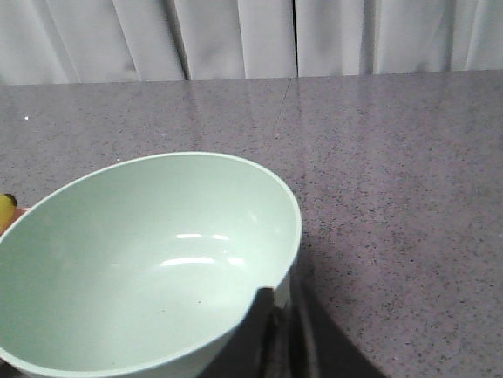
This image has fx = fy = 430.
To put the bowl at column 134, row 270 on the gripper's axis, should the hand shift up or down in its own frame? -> down
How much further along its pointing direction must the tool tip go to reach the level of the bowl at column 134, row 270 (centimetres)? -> approximately 21.5 cm
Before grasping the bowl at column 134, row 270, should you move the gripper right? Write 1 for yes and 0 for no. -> 0
